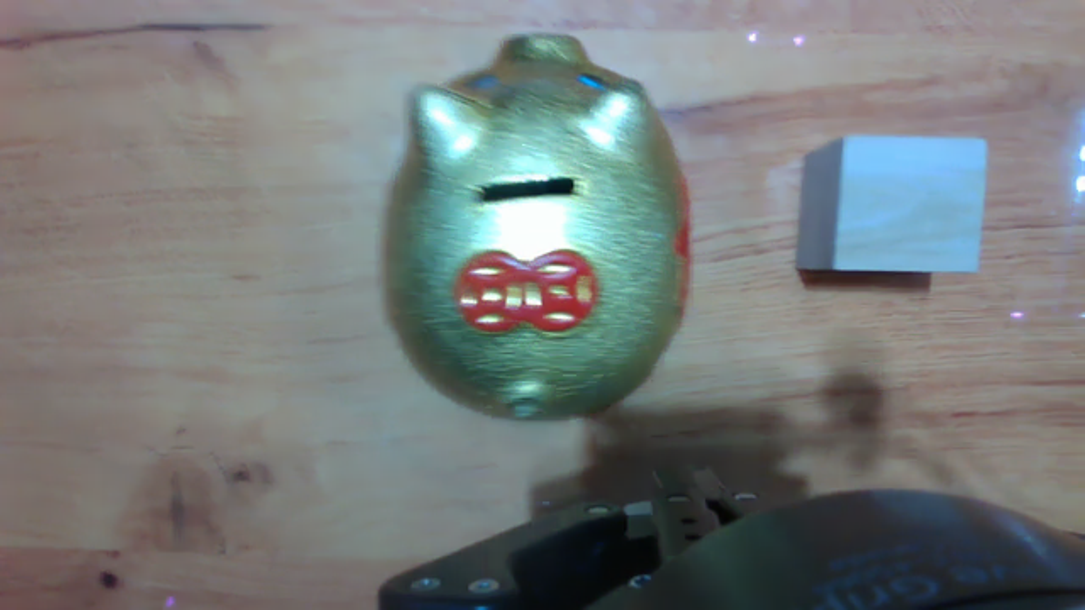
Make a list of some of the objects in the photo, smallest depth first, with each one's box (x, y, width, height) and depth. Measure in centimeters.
1. gold piggy bank: [385, 36, 303, 383]; 27.0 cm
2. wooden cube: [797, 136, 190, 137]; 32.7 cm

